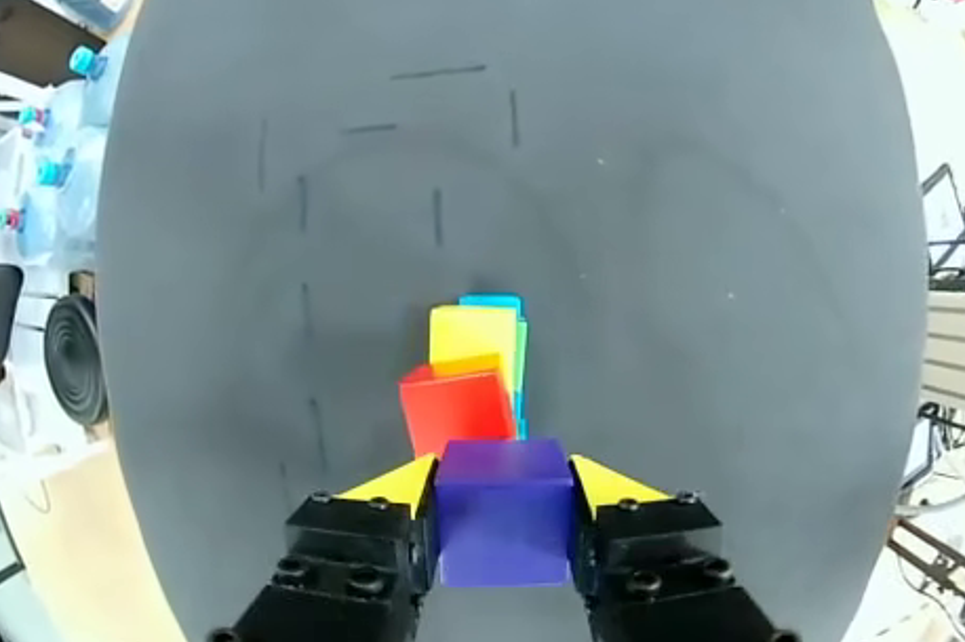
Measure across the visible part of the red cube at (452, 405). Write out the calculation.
Real size ≈ 3.2 cm
Edges: (406, 417), (506, 392)
Size in pixels = √((506 − 406)² + (417 − 392)²) = 103 px
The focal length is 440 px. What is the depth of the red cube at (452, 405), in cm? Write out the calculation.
Distance from the camera = focal length × real size ÷ size in pixels = 440 × 3.2 ÷ 103 = 13.7 cm
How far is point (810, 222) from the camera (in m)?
0.240
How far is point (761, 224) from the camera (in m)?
0.241
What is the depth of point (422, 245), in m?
0.246
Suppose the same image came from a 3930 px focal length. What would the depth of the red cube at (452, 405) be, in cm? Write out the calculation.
Distance from the camera = focal length × real size ÷ size in pixels = 3930 × 3.2 ÷ 103 = 122.1 cm
